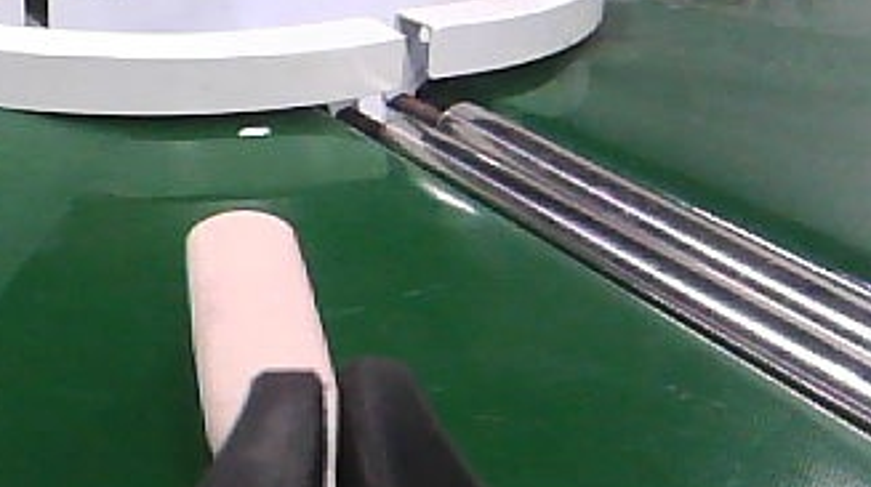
For this image, determine the depth of the broom at pixel (249,296). Give it in metres. Answer in a sentence.
Answer: The distance between the lens and the broom at pixel (249,296) is 0.401 m.
which way to nudge the arm for the broom at pixel (249,296), left or right
Answer in a sentence.
Answer: In the photo, the broom at pixel (249,296) is found to the left of the gripper.
